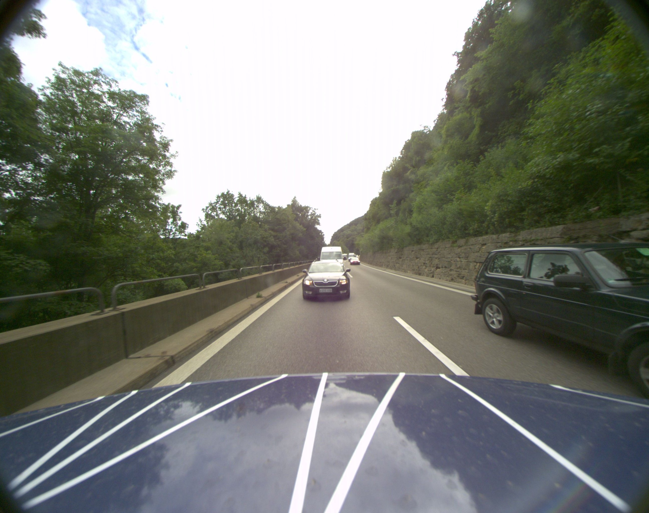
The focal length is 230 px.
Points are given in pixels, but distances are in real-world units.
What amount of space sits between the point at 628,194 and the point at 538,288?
4.39 meters

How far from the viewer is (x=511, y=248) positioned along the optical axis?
27.3 feet

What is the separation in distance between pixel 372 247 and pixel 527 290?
3655 centimetres

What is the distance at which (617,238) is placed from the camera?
5.30 meters

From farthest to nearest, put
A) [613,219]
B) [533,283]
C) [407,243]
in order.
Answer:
1. [407,243]
2. [613,219]
3. [533,283]

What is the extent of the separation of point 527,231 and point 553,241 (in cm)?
135

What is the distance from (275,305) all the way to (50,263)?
9493mm

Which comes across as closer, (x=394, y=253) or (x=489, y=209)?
(x=489, y=209)

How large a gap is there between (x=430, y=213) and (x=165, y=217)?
594 inches

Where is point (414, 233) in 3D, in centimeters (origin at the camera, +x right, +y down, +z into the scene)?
(706, -207, 1809)

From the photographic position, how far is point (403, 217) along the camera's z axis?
33184 mm

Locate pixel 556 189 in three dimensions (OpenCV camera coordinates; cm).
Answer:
(680, -205, 670)

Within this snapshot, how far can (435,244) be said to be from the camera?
1457 centimetres

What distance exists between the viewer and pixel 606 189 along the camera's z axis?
5800 mm

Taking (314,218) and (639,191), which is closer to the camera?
(639,191)

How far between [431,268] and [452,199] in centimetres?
435

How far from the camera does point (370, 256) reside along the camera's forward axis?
43614 mm

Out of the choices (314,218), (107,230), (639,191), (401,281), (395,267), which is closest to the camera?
(639,191)

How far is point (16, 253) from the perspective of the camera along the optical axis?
306 inches

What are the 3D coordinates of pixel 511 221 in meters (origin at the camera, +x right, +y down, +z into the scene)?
(7.16, -1.46, 8.79)

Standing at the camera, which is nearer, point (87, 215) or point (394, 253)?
point (87, 215)

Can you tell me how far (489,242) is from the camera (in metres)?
9.59

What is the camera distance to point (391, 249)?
26398mm
